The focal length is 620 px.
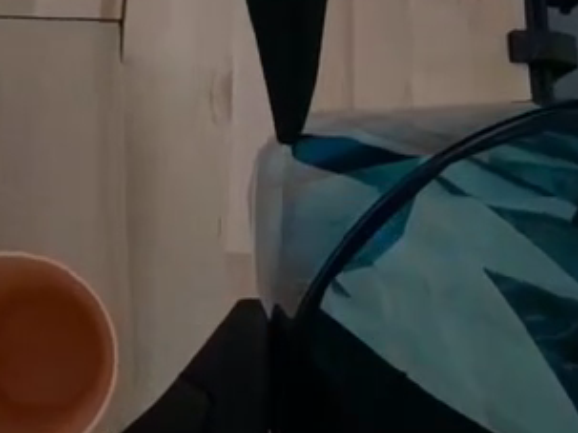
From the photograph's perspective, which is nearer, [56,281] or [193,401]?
[193,401]

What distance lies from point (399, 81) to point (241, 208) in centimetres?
16.3

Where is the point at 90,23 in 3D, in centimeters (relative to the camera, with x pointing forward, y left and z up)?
(37.2, 12.3, 11.9)

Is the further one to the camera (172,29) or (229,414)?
(172,29)

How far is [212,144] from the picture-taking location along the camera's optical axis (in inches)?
16.69

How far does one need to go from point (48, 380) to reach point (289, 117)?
229mm

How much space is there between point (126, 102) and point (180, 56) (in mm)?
52

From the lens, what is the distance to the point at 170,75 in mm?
425

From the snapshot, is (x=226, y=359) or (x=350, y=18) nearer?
(x=226, y=359)

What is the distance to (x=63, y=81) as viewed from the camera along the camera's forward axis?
36.1 cm

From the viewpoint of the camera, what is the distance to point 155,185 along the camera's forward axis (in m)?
0.41

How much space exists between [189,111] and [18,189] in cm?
13.3

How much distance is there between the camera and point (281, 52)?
0.16 meters

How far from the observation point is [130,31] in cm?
42.3

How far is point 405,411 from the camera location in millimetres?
68

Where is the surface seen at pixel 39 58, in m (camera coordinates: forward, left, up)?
(0.359, 0.150, 0.095)

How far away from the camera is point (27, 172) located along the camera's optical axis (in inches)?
13.56

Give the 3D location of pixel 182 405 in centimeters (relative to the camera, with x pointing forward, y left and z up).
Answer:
(6.7, 1.2, -2.1)

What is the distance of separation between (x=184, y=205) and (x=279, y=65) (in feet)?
0.84

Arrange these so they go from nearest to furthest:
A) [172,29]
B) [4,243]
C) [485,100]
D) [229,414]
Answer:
[229,414] → [4,243] → [172,29] → [485,100]

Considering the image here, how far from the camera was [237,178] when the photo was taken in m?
0.42

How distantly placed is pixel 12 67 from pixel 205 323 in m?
0.20

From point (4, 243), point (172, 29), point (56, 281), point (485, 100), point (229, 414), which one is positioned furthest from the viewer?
point (485, 100)
